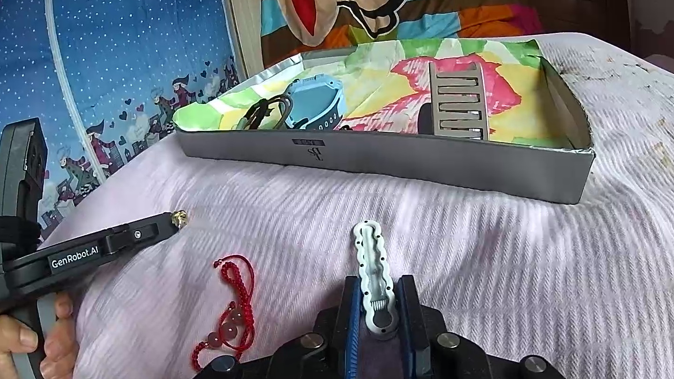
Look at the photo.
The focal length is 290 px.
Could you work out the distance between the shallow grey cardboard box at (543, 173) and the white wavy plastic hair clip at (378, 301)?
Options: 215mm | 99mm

99mm

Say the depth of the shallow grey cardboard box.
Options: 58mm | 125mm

125mm

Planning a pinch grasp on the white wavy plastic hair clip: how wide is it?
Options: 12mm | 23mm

12mm

